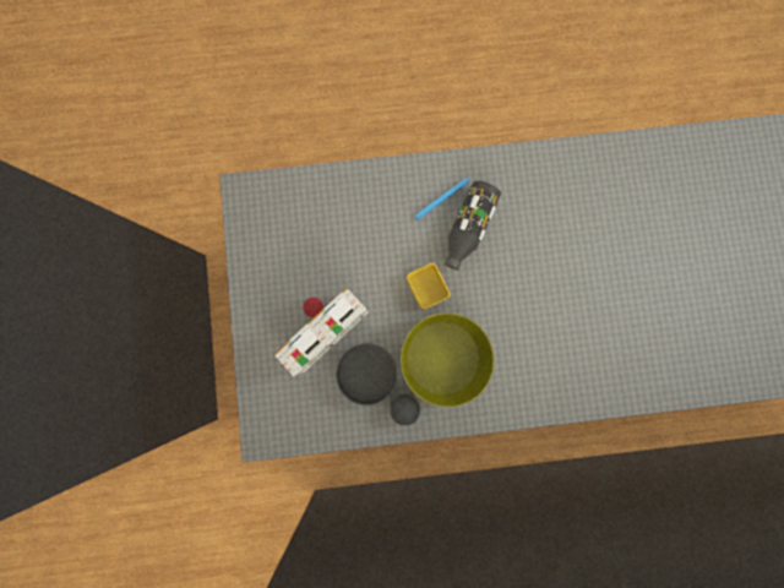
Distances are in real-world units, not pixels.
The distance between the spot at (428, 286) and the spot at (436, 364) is 15.3cm.
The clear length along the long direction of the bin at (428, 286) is 7.0cm.
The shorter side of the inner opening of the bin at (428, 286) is 5.6cm.
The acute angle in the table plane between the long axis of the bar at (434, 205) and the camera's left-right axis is 37 degrees.
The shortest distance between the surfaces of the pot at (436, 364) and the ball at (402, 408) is 1.2cm.
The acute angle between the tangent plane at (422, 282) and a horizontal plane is 0 degrees.
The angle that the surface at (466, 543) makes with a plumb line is 0 degrees.
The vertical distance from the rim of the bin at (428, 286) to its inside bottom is 3.5cm.
